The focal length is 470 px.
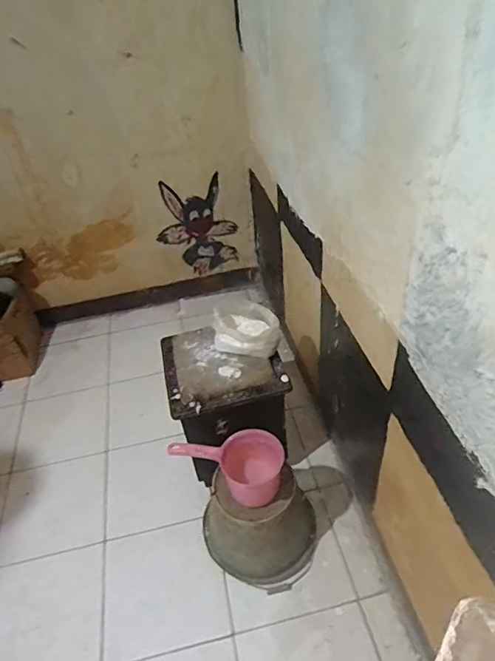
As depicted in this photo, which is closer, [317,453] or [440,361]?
[440,361]

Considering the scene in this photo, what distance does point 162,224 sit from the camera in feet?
6.211

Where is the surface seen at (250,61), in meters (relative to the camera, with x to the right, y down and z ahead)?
(0.011, -0.884, 1.558)

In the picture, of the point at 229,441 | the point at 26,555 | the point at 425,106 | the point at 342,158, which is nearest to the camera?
the point at 425,106

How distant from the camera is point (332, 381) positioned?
133.0 cm

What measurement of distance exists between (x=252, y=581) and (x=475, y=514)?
66.5cm

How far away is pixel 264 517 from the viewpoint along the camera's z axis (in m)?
1.070

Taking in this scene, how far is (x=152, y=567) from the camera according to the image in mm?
1210

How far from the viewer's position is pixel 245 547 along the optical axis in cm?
108.4

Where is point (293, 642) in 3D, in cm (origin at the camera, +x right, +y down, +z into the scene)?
(10.4, 70.1, 106.4)

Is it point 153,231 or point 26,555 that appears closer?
point 26,555

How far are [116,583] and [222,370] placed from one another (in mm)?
599

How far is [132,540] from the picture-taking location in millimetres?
1263

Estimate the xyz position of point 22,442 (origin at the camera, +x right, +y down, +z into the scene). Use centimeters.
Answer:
(-71.5, 35.6, 150.5)

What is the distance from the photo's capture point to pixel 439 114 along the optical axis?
1.805ft

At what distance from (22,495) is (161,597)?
55.1cm

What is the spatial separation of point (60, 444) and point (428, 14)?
56.72 inches

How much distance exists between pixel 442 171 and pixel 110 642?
3.855ft

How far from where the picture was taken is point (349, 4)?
28.59 inches

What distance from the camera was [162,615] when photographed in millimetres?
1117

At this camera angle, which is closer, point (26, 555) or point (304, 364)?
point (26, 555)

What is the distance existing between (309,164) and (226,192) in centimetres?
77.7

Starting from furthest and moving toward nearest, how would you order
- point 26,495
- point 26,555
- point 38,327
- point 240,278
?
point 240,278, point 38,327, point 26,495, point 26,555
